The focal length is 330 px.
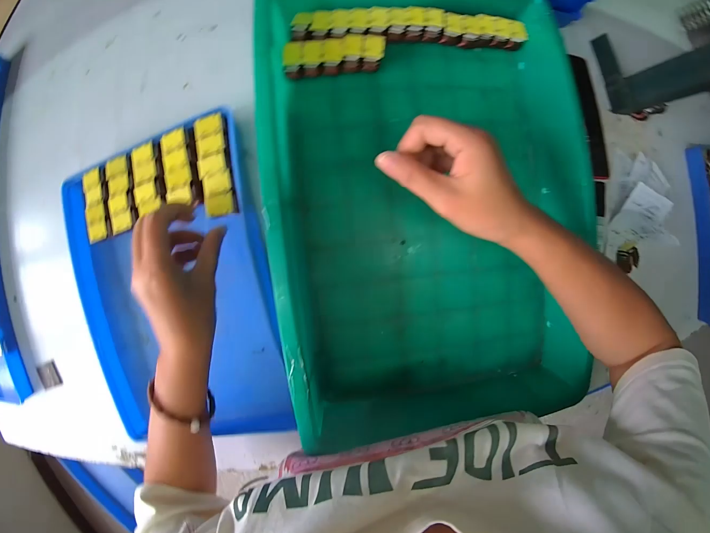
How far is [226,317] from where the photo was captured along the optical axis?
0.320 metres

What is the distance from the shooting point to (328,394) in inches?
12.83

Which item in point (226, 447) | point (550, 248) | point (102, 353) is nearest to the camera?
point (550, 248)

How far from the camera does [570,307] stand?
0.232m

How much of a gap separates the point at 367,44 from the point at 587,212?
0.838 ft

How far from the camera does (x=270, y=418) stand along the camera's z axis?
337 millimetres

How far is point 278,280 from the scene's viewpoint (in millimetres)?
240

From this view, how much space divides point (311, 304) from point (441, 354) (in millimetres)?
144

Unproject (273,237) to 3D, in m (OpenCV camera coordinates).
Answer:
(-0.059, -0.021, 0.236)

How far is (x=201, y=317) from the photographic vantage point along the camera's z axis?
235 millimetres

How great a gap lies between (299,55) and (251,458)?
0.445 metres

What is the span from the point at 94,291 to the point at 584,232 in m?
0.515

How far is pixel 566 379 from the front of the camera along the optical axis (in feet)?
0.947

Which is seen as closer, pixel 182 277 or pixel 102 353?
pixel 182 277

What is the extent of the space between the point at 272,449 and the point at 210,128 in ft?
1.160

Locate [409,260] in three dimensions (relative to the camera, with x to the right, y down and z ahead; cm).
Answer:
(5.2, -0.6, 31.9)

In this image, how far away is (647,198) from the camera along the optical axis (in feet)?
0.916

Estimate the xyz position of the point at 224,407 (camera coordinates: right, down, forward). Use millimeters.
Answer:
(-148, 156, 329)

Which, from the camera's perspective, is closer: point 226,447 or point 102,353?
point 102,353

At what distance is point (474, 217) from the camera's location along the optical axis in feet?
0.702

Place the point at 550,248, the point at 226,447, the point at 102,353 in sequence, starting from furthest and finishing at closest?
1. the point at 226,447
2. the point at 102,353
3. the point at 550,248

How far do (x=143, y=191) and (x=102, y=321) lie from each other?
0.163m
